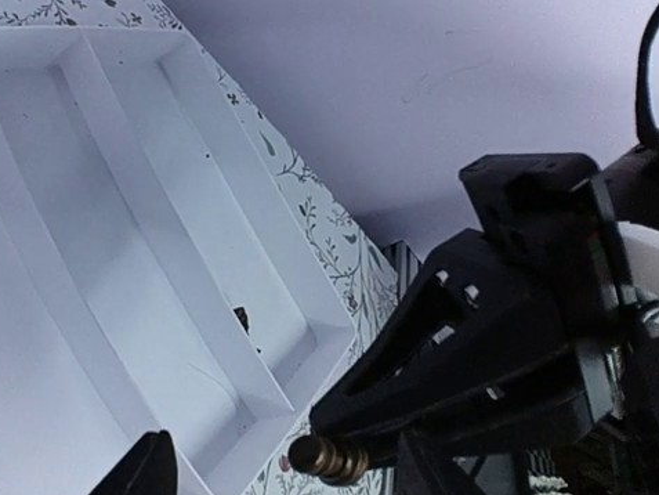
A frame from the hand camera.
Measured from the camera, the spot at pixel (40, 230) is 17.8 centimeters away.
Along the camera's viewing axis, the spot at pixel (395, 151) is 50.9 centimeters out.
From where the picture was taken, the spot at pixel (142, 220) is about 25.8 centimeters away.
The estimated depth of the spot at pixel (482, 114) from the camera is 47.2 centimeters.
